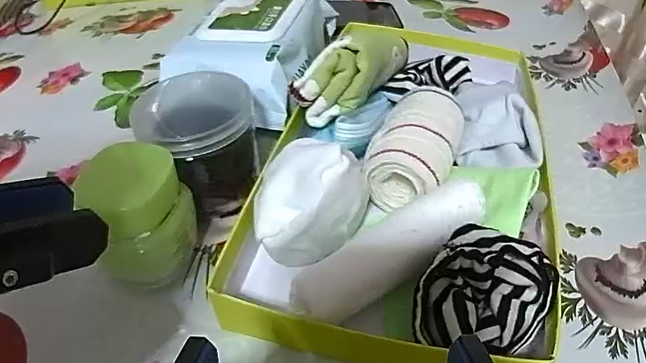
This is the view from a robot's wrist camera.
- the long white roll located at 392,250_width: 2.8 centimeters
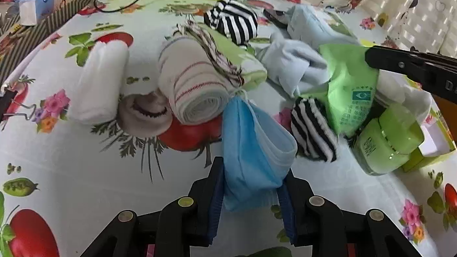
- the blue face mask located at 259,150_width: 4.0 centimeters
